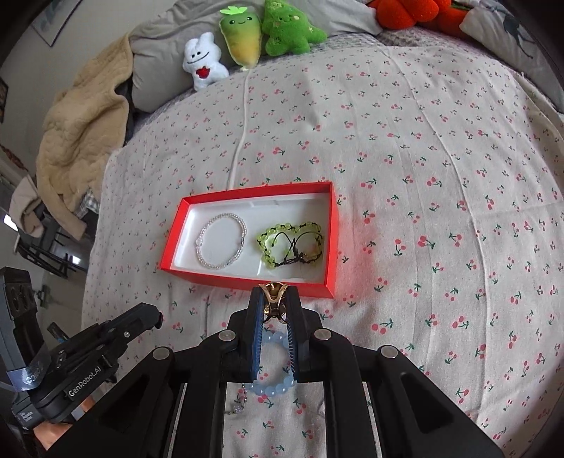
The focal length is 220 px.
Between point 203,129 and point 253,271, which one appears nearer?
point 253,271

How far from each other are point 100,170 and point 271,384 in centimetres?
94.5

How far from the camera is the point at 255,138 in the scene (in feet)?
1.055

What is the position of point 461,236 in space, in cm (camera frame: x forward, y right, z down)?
(15.6, 18.4, -0.2)

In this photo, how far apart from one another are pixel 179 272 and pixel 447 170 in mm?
324

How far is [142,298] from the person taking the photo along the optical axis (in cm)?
28.2

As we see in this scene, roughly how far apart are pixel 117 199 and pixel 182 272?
1.663 feet

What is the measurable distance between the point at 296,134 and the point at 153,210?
0.290 m

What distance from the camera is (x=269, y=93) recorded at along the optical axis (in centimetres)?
33.6

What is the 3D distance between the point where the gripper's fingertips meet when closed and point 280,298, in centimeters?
1.0

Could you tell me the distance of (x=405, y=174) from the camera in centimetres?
20.8

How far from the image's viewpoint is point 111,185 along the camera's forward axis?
0.557 m

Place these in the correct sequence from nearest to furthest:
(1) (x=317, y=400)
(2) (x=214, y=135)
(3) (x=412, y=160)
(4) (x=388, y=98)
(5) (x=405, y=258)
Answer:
1. (1) (x=317, y=400)
2. (5) (x=405, y=258)
3. (3) (x=412, y=160)
4. (4) (x=388, y=98)
5. (2) (x=214, y=135)

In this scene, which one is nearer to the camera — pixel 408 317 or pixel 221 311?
pixel 408 317

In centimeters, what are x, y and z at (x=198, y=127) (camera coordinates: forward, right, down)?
(38.9, -16.2, -23.1)

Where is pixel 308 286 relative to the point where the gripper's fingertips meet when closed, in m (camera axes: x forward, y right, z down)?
(0.031, 0.024, 0.001)

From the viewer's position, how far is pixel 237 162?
12.26 inches

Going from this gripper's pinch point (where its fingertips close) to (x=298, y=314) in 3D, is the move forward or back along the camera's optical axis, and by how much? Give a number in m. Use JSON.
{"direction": "back", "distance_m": 0.038}

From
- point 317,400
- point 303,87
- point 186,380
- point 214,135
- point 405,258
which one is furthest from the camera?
point 214,135

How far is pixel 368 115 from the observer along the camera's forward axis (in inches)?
10.34

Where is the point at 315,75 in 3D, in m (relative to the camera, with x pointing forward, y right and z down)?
(0.301, 0.071, -0.289)

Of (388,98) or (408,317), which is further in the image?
(388,98)

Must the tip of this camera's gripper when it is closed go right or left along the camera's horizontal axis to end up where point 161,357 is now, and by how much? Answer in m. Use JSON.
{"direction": "left", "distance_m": 0.041}

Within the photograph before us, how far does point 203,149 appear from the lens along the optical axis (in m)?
0.376

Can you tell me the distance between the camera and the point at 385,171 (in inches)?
8.61

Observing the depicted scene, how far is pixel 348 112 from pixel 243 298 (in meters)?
0.298

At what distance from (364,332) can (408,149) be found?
214 millimetres
